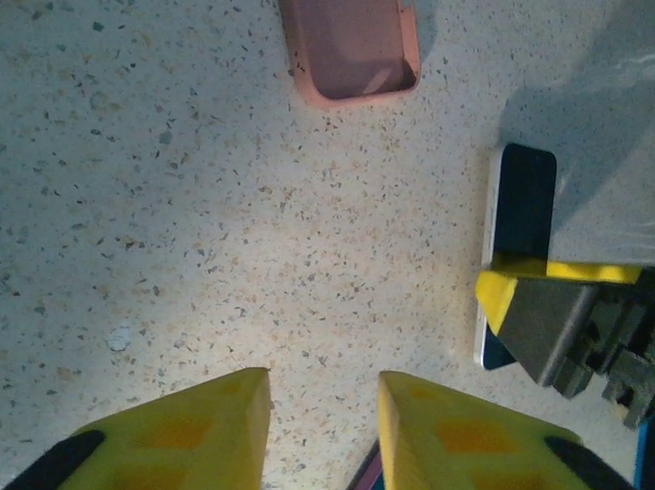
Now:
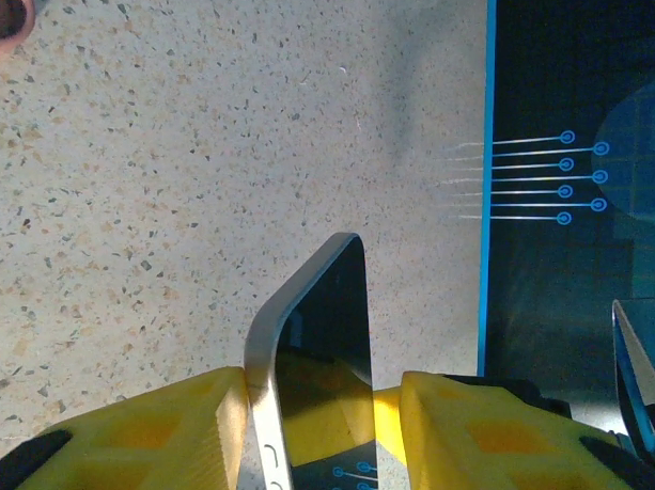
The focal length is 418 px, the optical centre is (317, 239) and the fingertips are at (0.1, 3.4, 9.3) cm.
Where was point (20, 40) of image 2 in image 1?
[407, 92]
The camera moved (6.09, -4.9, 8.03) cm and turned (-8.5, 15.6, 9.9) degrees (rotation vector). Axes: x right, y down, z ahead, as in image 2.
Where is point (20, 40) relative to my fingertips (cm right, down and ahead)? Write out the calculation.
Same point in image 1: (407, 92)
Lens distortion: small
Without the rotation = (407, 92) rotated by (8.5, -15.6, -9.9) degrees = (261, 16)
Shift in x = 261 − 20 = 241 px
Pixels from centre = 261 − 317 = -56 px
Depth = (focal length × move right − pixels from centre × move ahead) ÷ shift = (418 × 6.09 − (-56) × 8.03) ÷ 241 = (2545.62 − (-449.68)) ÷ 241 = 2995.3 ÷ 241 = 12.4 cm
Right of the camera = (x − centre x) × depth ÷ focal length = (20 − 317) × 12.4 ÷ 418 = -8.8 cm
Down from the camera = (y − centre y) × depth ÷ focal length = (40 − 239) × 12.4 ÷ 418 = -5.9 cm
Offset = (right, down, depth) − fingertips = (-8.8, -5.9, 12.4) − (0.1, 3.4, 9.3) = (-8.9, -9.3, 3.1) cm
Between the fingers? no
